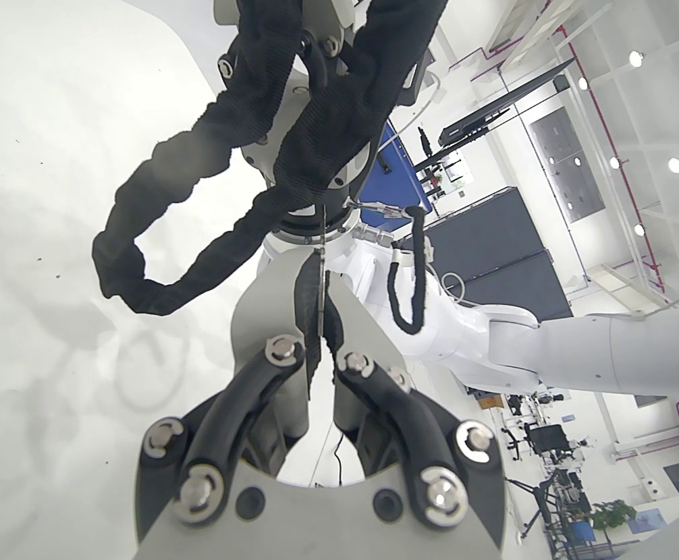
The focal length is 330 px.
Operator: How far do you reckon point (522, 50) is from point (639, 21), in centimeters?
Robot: Straight line: 196.1 cm.
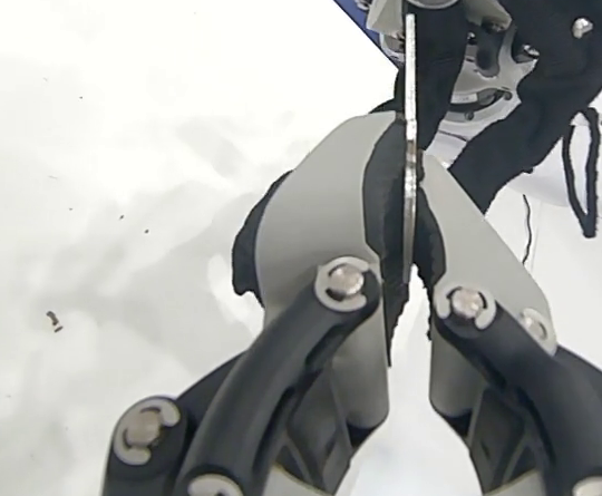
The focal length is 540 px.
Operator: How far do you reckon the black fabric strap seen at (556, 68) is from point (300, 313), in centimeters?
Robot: Straight line: 12.7 cm.
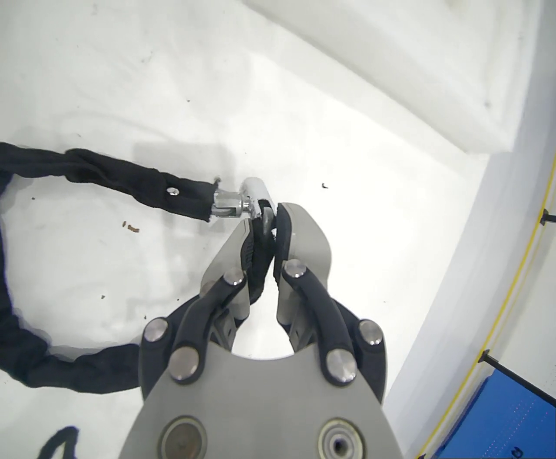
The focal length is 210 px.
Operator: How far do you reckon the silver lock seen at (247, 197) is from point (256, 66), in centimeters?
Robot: Straight line: 10.2 cm.
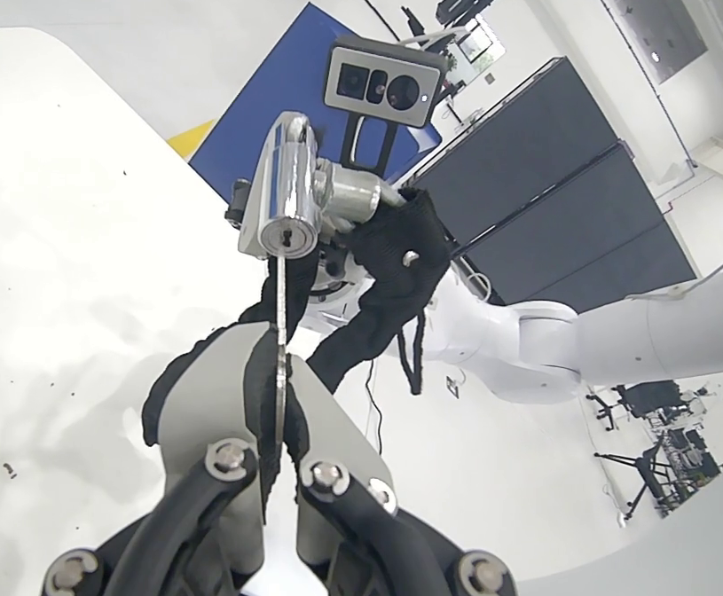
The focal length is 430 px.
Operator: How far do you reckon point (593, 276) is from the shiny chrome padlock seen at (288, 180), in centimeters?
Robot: Straight line: 449.1 cm.
